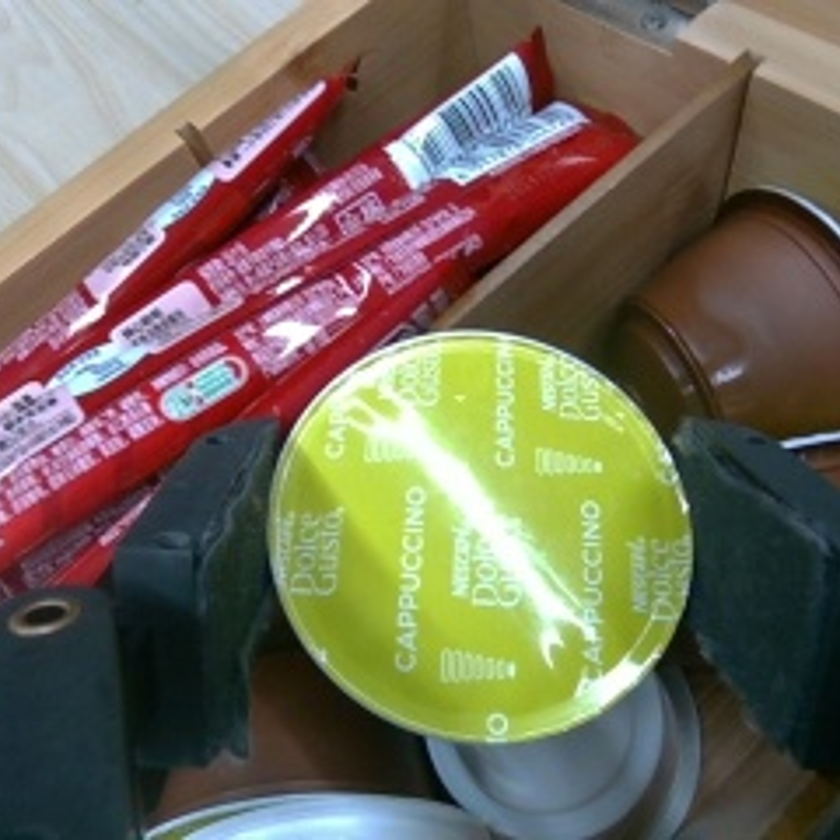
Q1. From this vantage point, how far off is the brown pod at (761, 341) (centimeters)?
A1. 11.9 centimeters

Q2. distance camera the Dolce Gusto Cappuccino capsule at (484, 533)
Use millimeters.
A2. 85 millimeters

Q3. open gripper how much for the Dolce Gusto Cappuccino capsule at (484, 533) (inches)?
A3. 1.9 inches

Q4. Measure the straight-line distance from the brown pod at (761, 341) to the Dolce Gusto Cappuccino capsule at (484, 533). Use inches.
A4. 2.5 inches

